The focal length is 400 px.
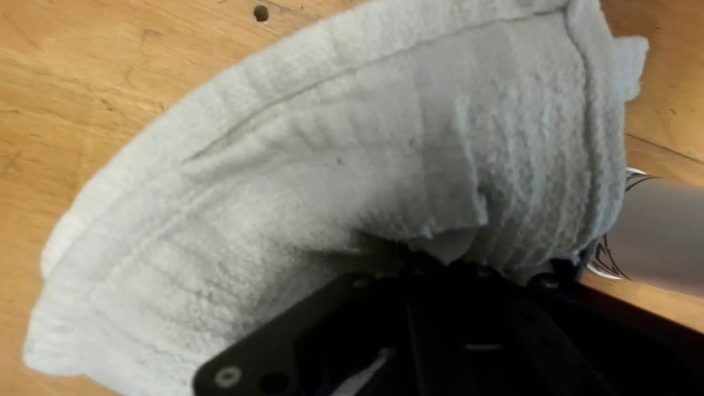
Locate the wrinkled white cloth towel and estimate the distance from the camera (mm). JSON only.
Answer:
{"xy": [264, 192], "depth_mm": 126}

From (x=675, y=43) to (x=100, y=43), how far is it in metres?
0.364

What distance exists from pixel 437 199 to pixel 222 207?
0.067 metres

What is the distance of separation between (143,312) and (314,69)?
0.315ft

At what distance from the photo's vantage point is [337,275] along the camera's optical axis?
5.22 inches

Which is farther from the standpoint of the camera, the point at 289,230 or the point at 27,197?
the point at 27,197

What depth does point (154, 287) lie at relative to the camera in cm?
13.0

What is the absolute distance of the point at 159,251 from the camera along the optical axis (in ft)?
0.424

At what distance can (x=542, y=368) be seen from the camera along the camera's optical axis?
0.079 metres

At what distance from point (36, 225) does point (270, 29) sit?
0.622 feet

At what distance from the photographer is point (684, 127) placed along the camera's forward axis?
0.275 metres

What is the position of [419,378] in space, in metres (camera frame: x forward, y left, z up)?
(0.075, -0.012, -0.033)

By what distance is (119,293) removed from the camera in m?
0.134

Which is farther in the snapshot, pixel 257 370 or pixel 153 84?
pixel 153 84

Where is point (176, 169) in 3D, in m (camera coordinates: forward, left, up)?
(0.125, 0.055, 0.010)

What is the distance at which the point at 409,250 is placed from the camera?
0.140 m

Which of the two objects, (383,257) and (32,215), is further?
(32,215)

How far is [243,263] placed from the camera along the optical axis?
5.05 inches
